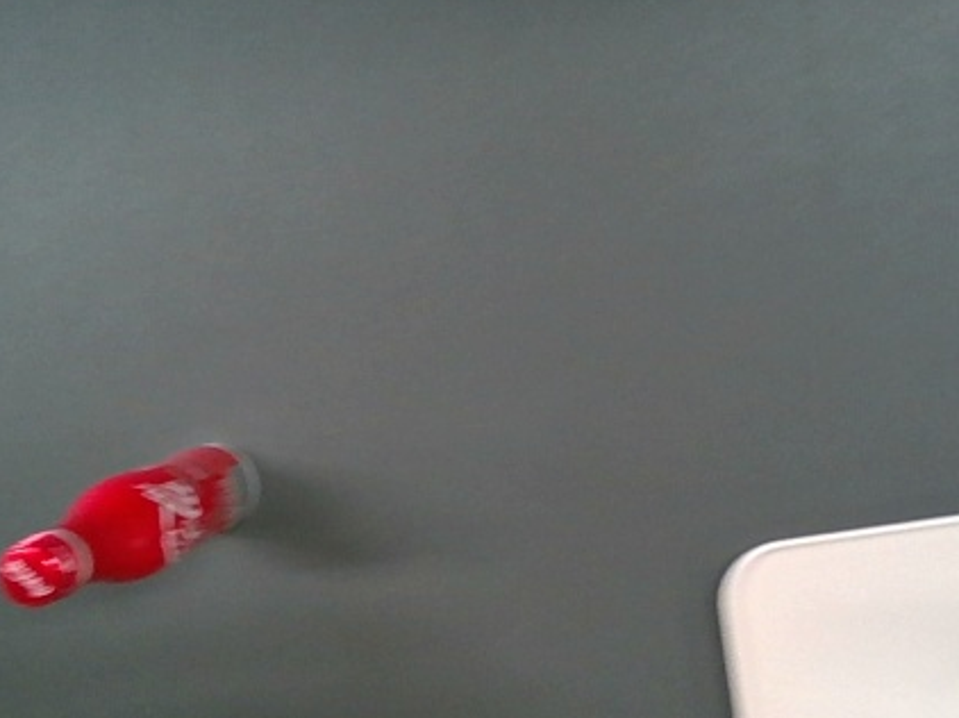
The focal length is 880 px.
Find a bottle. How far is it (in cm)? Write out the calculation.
Position in the image: (132, 523)
Opposite edges: (107, 481), (147, 573)
Apparent size = √((147 - 107)² + (573 - 481)²) = 100 px
Actual size ≈ 4.7 cm
Distance from the camera = focal length · actual size / apparent size = 880 · 4.7 / 100 = 41.4 cm
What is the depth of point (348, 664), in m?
0.53
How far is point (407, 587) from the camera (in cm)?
52.4
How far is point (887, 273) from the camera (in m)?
0.47
